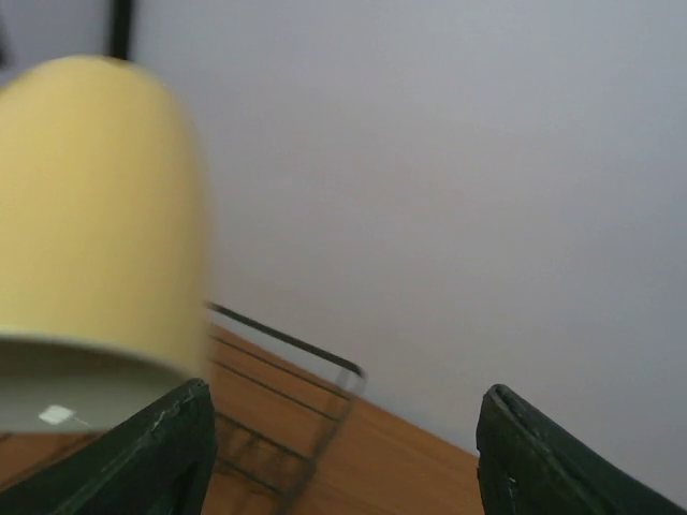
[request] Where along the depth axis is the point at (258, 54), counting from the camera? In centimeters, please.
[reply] 62.2 cm
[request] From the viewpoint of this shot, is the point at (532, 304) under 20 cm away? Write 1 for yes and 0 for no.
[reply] 0
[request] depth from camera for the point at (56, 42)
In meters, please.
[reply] 0.650 m
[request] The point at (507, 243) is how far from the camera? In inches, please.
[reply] 20.1 in
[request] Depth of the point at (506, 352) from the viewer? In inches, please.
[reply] 20.9 in
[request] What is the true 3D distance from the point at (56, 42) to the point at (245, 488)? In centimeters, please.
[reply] 70.7 cm
